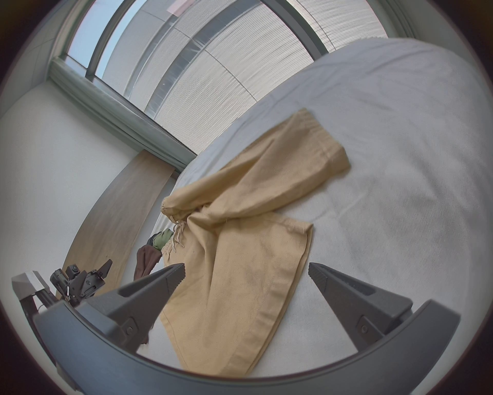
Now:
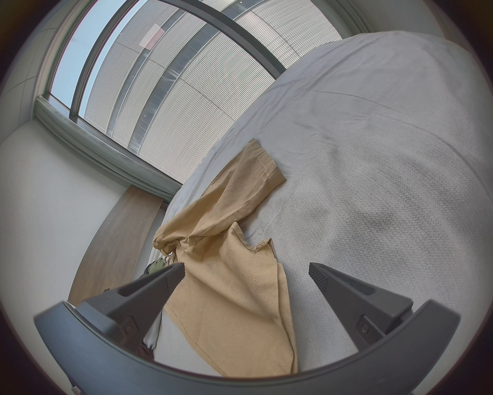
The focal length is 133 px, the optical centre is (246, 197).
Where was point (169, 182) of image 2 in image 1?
[183, 151]
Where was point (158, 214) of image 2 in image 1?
[168, 183]
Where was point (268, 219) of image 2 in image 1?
[346, 201]
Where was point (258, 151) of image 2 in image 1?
[312, 123]
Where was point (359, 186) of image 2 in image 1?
[450, 182]
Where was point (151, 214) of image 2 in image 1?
[161, 182]
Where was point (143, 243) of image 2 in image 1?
[149, 210]
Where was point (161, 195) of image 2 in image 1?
[173, 164]
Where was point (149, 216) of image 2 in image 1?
[159, 184]
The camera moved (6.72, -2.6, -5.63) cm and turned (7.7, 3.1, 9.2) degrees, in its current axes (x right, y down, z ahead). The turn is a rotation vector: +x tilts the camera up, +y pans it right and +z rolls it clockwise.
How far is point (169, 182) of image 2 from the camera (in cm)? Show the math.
In image 1: (183, 151)
Lens distortion: too large to triangulate
Estimated depth ≈ 121.7 cm
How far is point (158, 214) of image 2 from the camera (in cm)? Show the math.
In image 1: (168, 183)
Lens distortion: too large to triangulate
Estimated depth ≈ 118.8 cm
